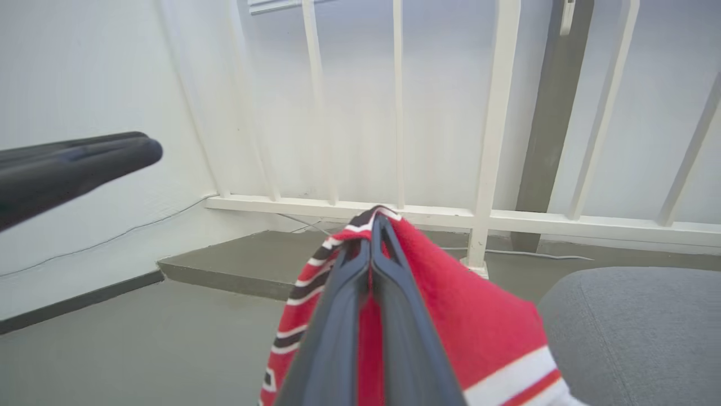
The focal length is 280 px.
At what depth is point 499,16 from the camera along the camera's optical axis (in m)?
0.489

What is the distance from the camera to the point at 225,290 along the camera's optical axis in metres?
0.892

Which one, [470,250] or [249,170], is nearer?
[470,250]

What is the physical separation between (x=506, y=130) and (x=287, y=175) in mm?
751

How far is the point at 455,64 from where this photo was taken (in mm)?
743

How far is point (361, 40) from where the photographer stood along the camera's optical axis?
0.784 metres

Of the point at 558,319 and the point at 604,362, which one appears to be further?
the point at 558,319

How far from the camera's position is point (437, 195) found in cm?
93.9

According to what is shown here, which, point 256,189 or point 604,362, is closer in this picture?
point 604,362

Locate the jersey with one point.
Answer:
(450, 294)

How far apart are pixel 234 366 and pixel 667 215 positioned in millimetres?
1040

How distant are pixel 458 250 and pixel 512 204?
0.233 m

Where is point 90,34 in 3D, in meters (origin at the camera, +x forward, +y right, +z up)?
(0.644, -0.669, 0.417)

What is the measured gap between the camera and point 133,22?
67.9 cm

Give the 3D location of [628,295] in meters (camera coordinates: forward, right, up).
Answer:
(0.330, 0.337, -0.117)

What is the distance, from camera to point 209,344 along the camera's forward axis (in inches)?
28.18

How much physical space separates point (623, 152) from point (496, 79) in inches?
18.63

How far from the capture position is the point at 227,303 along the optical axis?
2.772ft
